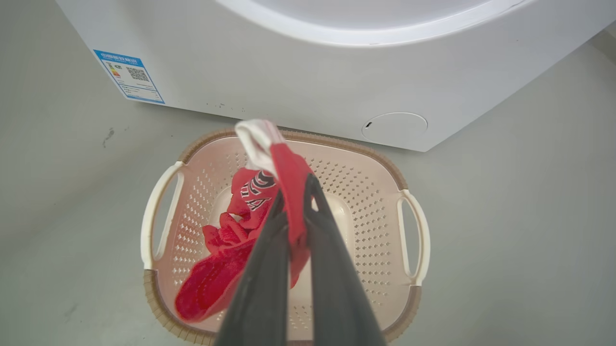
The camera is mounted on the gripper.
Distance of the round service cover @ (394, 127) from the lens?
About 443 millimeters
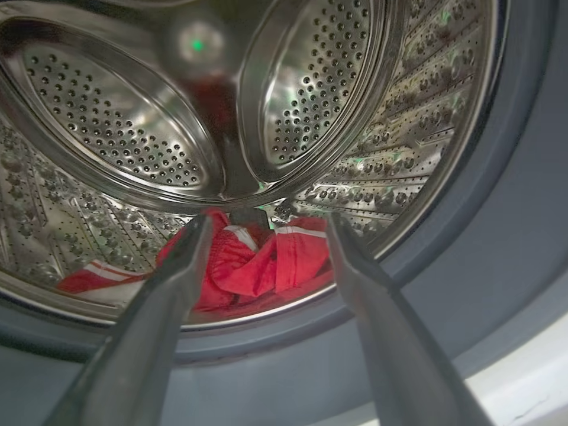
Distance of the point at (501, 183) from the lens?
About 159 millimeters
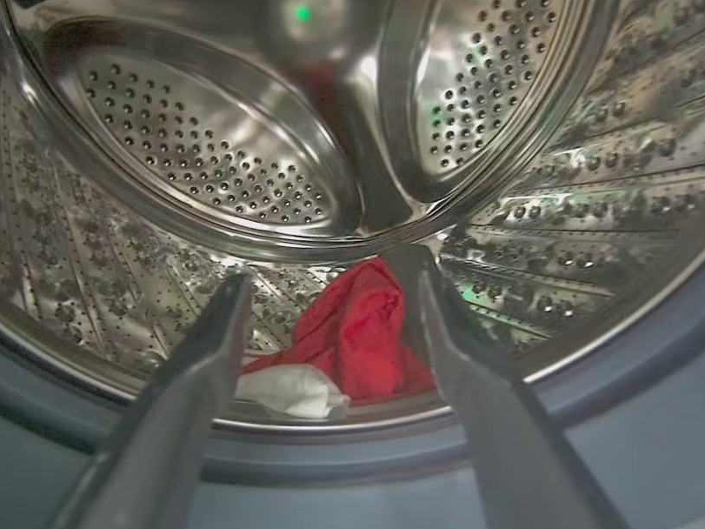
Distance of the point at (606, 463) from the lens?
About 194 millimeters
